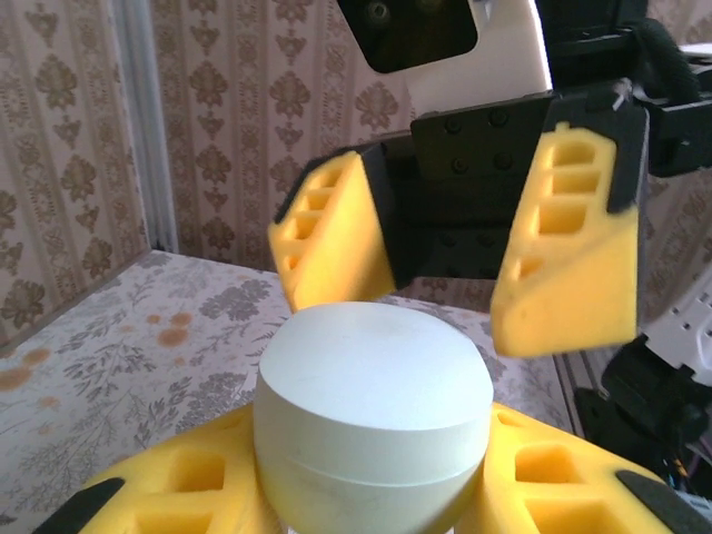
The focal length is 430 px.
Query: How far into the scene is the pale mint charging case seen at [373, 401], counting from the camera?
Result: Roughly 5.9 cm.
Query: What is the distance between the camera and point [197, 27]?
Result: Depth: 66.7 cm.
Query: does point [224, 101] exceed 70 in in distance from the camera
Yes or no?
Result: No.
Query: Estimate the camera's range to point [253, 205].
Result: Somewhere near 79.2 cm.
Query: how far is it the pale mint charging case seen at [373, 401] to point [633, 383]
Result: 46.2 cm or so.
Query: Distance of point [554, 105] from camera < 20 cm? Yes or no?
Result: Yes.
